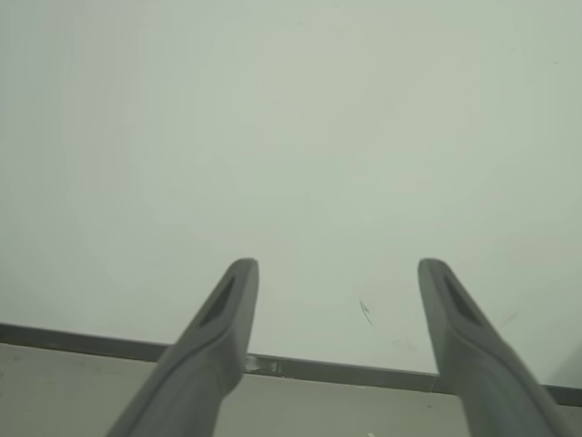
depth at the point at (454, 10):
469 millimeters
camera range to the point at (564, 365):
687 millimeters
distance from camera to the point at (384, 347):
718 millimeters
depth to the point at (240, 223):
641 millimeters
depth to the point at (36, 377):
690 millimeters
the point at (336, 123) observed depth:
552 millimeters
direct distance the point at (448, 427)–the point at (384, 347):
168 millimeters
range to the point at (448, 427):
661 millimeters
